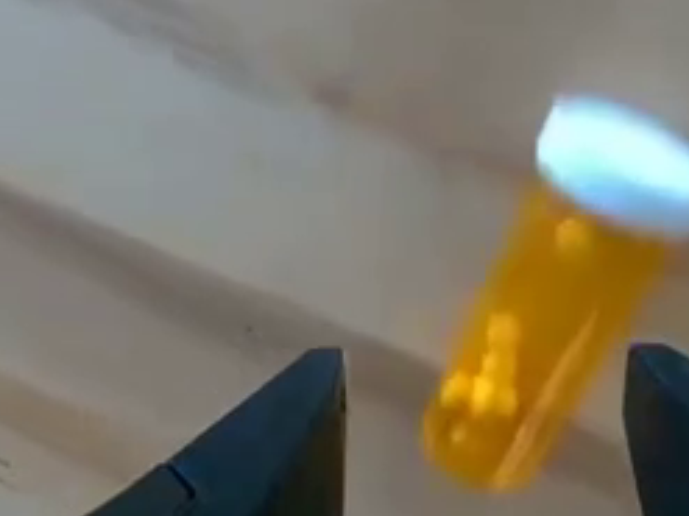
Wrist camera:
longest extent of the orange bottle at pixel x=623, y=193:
75 mm
